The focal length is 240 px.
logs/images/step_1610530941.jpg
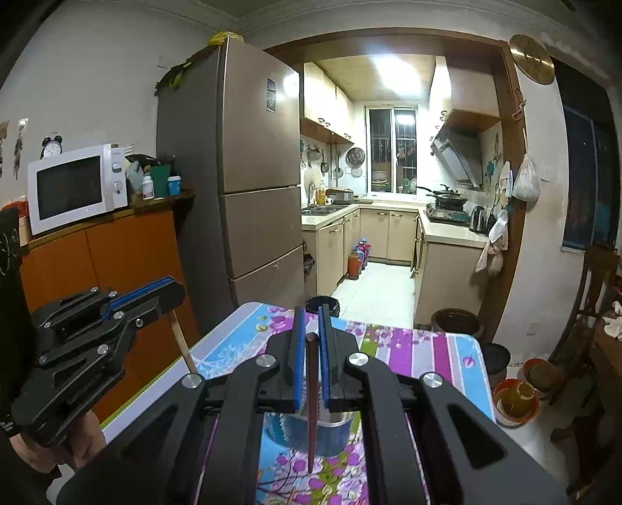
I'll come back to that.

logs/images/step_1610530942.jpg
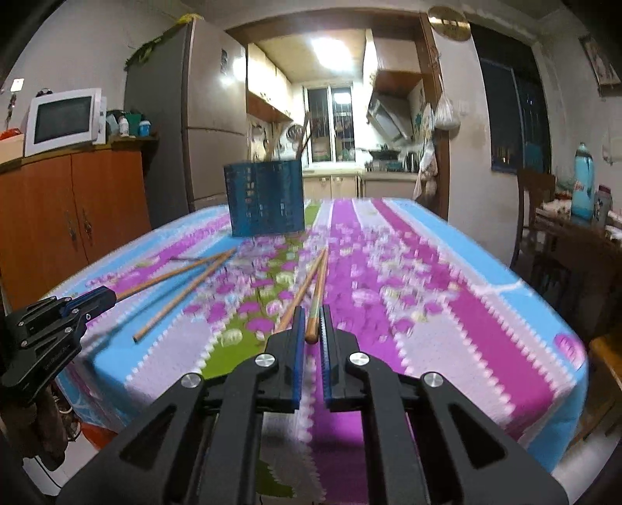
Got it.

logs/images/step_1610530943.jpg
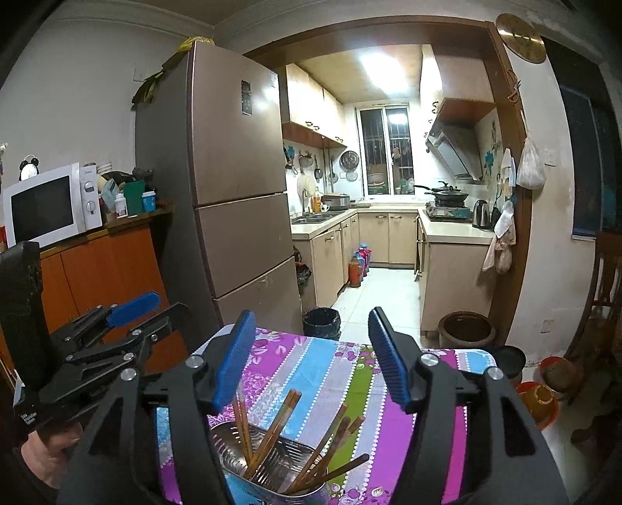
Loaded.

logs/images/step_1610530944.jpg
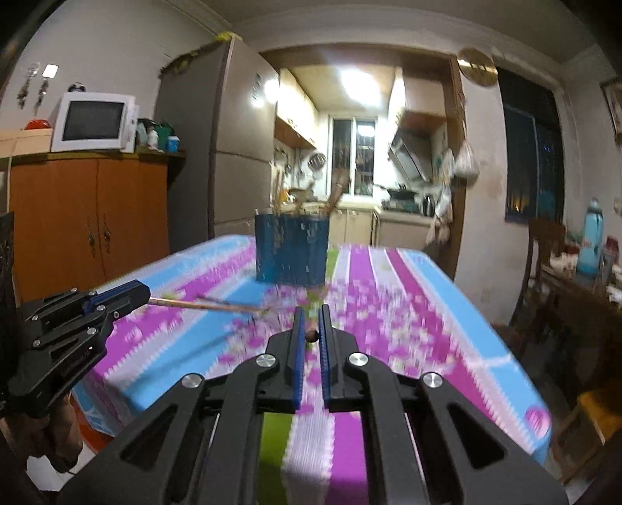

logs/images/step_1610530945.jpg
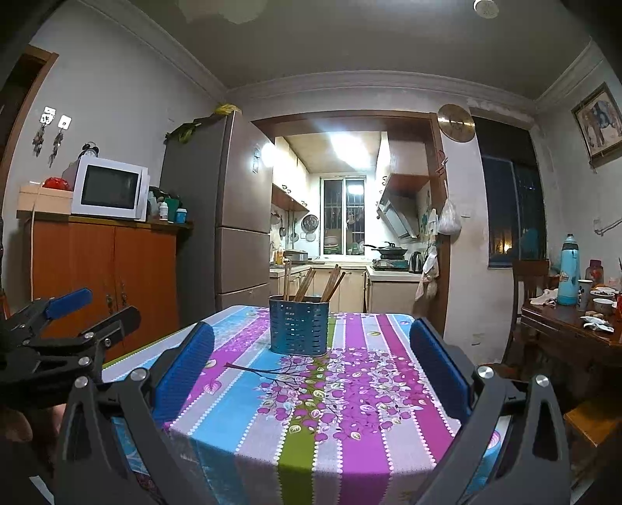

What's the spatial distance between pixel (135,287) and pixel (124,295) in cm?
As the crow flies, pixel (135,287) to pixel (124,295) is 7.4 centimetres.

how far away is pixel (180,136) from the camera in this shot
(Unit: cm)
Along the camera's viewing axis, pixel (180,136) is 126.3 centimetres out.

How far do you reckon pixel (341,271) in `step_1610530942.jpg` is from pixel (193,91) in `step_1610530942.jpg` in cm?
The vector from pixel (341,271) in `step_1610530942.jpg` to pixel (193,91) in `step_1610530942.jpg` has a length of 112.0 centimetres.

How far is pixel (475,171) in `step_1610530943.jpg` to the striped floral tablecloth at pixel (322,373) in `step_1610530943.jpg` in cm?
The direct distance between pixel (475,171) in `step_1610530943.jpg` and the striped floral tablecloth at pixel (322,373) in `step_1610530943.jpg` works out to 194.4 centimetres.

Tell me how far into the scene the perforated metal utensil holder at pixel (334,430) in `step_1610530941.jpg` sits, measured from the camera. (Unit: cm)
The z-distance from the camera to the perforated metal utensil holder at pixel (334,430) in `step_1610530941.jpg` is 25.8 centimetres.

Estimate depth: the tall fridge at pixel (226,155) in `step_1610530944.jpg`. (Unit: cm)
The tall fridge at pixel (226,155) in `step_1610530944.jpg` appears at a camera distance of 102.9 centimetres.

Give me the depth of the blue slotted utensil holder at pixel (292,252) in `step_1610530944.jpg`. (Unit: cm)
The blue slotted utensil holder at pixel (292,252) in `step_1610530944.jpg` lies at roughly 44.6 centimetres from the camera.

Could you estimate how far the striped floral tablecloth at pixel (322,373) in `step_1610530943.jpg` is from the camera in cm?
The striped floral tablecloth at pixel (322,373) in `step_1610530943.jpg` sits 49.0 centimetres from the camera.

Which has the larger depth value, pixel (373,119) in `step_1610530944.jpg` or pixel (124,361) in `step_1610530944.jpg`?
Between pixel (373,119) in `step_1610530944.jpg` and pixel (124,361) in `step_1610530944.jpg`, the greater distance from the camera belongs to pixel (373,119) in `step_1610530944.jpg`.

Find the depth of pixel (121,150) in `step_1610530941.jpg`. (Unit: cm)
As far as I can tell, pixel (121,150) in `step_1610530941.jpg` is 61.9 centimetres from the camera.

